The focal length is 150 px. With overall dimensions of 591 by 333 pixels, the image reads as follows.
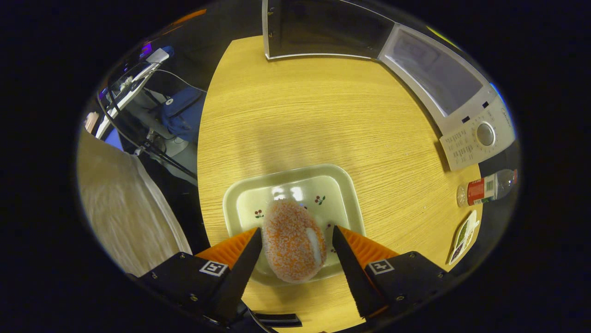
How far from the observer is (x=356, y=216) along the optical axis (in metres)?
0.15

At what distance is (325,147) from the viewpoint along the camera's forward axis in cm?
18.2

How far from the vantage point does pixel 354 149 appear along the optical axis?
0.599 feet

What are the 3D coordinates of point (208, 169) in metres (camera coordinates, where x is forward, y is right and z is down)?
(0.168, -0.112, -0.001)

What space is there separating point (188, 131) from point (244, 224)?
666mm

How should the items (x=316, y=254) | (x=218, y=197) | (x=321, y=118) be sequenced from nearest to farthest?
(x=316, y=254) < (x=218, y=197) < (x=321, y=118)

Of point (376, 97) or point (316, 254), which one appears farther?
point (376, 97)

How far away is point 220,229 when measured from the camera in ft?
0.48

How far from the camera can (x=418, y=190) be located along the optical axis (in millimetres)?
167

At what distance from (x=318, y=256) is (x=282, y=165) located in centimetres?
11.7

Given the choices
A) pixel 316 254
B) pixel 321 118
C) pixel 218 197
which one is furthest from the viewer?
pixel 321 118

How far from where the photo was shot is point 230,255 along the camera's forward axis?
0.286 feet

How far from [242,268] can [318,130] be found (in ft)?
0.62

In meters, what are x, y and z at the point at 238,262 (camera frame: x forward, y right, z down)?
(0.080, -0.041, 0.074)

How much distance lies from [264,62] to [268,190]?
31.0 centimetres

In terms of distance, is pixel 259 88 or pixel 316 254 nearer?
pixel 316 254

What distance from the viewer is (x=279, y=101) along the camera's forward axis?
20.3 centimetres

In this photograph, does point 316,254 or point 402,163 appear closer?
point 316,254

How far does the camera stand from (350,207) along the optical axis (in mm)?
154

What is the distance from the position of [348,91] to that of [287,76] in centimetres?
11.6

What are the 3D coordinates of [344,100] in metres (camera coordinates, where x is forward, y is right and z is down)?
(0.210, 0.080, -0.128)

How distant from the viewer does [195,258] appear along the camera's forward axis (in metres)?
0.07

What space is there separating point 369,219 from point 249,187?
148 mm
